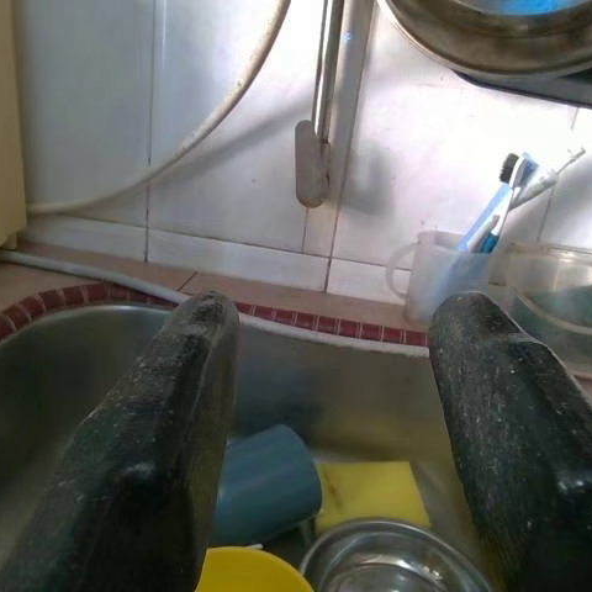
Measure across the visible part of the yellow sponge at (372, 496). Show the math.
True size ≈ 4.8 cm
Endpoints: (372, 463), (372, 517)
Size in the image = 517 - 463 = 54 px
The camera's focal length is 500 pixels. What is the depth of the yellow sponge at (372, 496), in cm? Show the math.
Depth = focal length · true size / size in the image = 500 · 4.8 / 54 = 44.4 cm
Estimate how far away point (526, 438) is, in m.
0.06
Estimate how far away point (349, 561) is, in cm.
37.9
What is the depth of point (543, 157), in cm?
37.1
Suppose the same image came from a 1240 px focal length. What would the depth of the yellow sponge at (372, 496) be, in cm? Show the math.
Depth = focal length · true size / size in the image = 1240 · 4.8 / 54 = 110.2 cm
